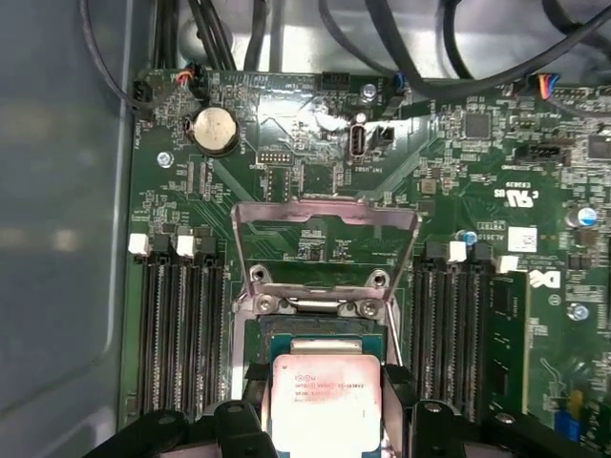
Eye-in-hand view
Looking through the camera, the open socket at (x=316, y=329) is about 6.2 in away.
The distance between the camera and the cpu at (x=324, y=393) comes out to 5.8 in.
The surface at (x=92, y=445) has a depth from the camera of 6.5 in.
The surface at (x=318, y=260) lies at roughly 7.0 in from the camera.
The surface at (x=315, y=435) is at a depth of 5.8 in.
